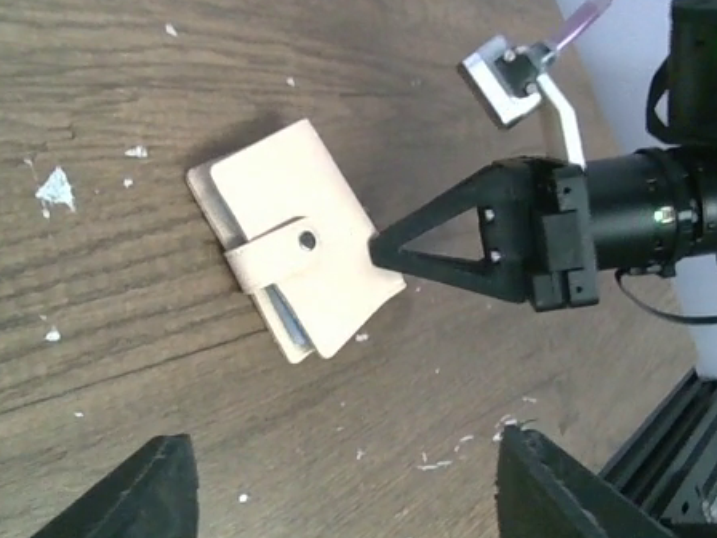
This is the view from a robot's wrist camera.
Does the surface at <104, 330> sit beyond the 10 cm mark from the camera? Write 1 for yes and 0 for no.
1
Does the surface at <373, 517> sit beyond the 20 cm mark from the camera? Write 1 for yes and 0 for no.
1
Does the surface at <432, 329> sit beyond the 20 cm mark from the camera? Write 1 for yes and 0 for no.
1
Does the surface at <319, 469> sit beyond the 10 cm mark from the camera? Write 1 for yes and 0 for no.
1
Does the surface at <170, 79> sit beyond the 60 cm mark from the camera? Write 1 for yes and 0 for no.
0
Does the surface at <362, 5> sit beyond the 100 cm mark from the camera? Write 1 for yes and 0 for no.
0
